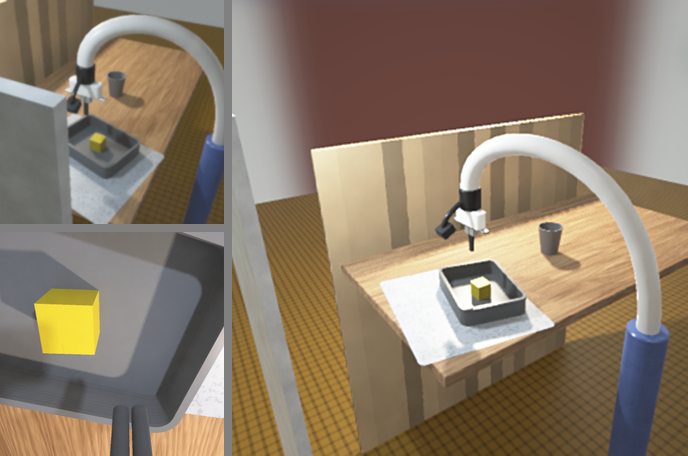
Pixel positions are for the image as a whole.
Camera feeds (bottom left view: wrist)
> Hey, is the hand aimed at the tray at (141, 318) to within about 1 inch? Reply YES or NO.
YES.
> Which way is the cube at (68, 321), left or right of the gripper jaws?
Left.
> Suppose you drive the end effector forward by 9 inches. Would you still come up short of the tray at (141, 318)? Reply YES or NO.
NO.
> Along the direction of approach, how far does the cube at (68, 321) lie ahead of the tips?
0.074 metres.
